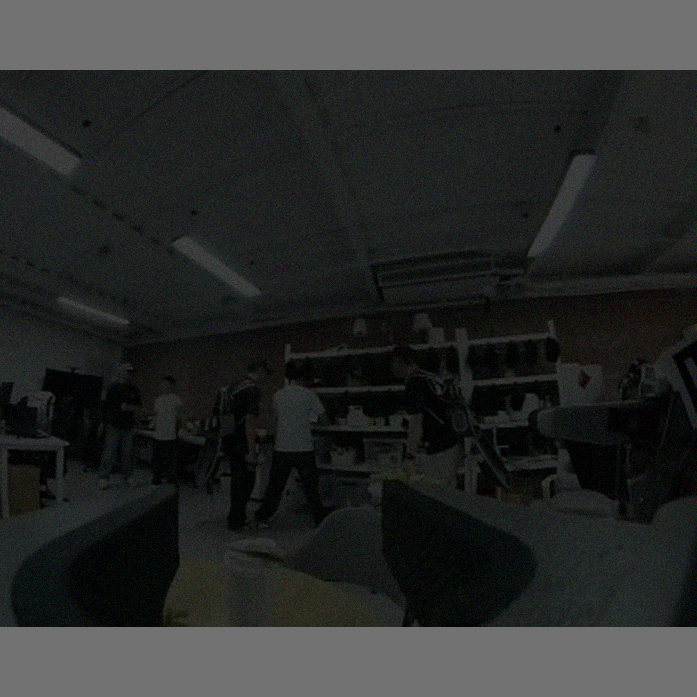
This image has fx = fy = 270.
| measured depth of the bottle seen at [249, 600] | 0.3 m |
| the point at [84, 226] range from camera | 1.8 m |
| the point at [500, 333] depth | 3.4 m |
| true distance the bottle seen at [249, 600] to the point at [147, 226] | 3.0 m |
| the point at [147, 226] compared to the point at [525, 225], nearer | The point at [147, 226] |
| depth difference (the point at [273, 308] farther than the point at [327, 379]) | 1.0 m |
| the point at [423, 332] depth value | 3.3 m |
